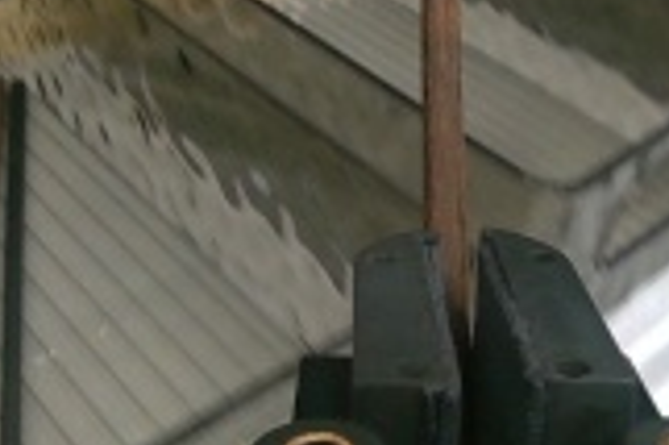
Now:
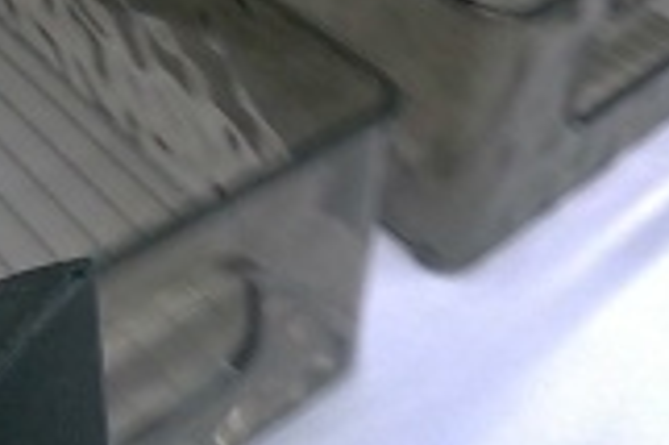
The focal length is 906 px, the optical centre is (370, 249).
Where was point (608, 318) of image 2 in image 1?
hidden
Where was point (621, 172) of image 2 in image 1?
[635, 305]
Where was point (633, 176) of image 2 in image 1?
[646, 309]
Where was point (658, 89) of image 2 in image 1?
out of view
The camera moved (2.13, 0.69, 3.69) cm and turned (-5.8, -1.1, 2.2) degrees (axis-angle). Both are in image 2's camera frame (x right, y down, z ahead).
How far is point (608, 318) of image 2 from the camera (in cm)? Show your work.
Match in image 1: hidden, so can't triangulate
Depth ~ 22.5 cm
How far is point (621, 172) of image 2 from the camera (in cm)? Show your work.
Match in image 1: (635, 305)
Lens distortion: small
Without the rotation = (635, 305) rotated by (5.8, 1.1, -2.2) degrees = (654, 203)
Disparity in x = 654 - 621 = 33 px
Pixels from centre = 654 - 370 = 284 px
Depth = (focal length * move right - pixels from centre * move ahead) / disparity = (906 * 2.13 - 284 * 3.69) / 33 = (1929.78 - 1047.96) / 33 = 881.82 / 33 = 26.7 cm
